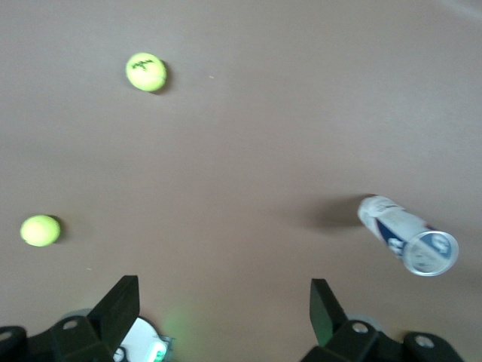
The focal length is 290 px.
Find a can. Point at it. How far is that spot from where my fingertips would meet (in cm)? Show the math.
Where the fingertips would meet: pixel (225, 294), depth: about 16.4 cm
Can: pixel (427, 250), depth: about 43.8 cm
Ahead = object depth - fingertip depth = 43.8 - 16.4 = 27.4 cm
Right of the fingertips: about 28.9 cm
Down from the fingertips: about 3.8 cm
Total distance = sqrt(ahead^2 + right^2 + down^2) = sqrt(27.4^2 + 28.9^2 + 3.8^2) = 40.0 cm
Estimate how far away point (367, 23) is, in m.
0.561
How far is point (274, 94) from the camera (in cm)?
59.5
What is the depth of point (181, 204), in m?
0.653
